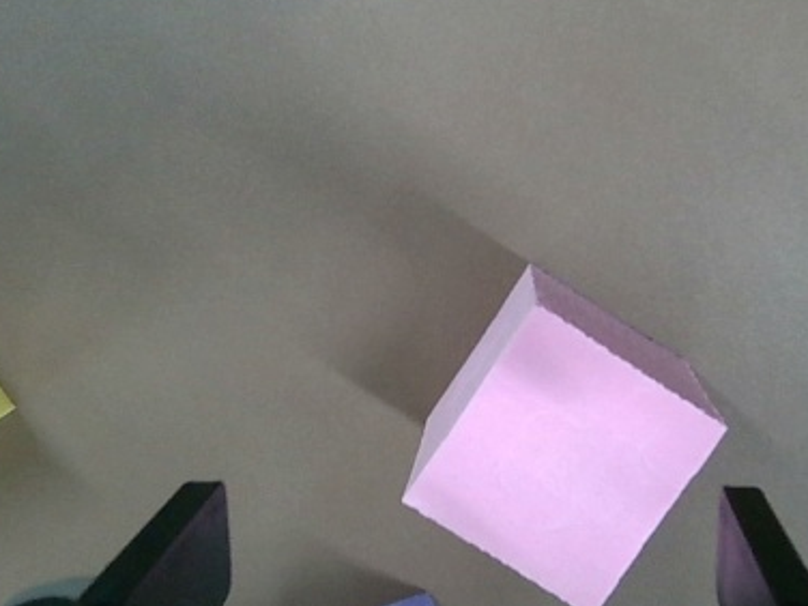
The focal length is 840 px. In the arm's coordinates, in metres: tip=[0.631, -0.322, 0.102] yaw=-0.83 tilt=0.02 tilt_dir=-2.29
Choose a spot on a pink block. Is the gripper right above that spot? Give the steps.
Pink block: pixel (572, 428)
Going straight down, the gripper lands at: (484, 442)
Gap right in the picture: about 0.022 m
Gap up in the picture: about 0.004 m
Picture right, in the arm's axes = (cos(yaw), sin(yaw)) = (cos(-0.83), sin(-0.83)) = (0.675, -0.738)
Picture up, in the arm's axes = (-sin(yaw), cos(yaw)) = (0.738, 0.675)
Move = gap right * picture right + gap up * picture up = 0.022 * (0.675, -0.738) + 0.004 * (0.738, 0.675) = (0.018, -0.014) m
New position = tip + move = (0.631, -0.322) + (0.018, -0.014) = (0.649, -0.336) m
Distance to move = sqrt(0.018^2 + (-0.014)^2) = 0.023 m
Lined up (within 0.02 m)? 0.023 >= 0.02, so no
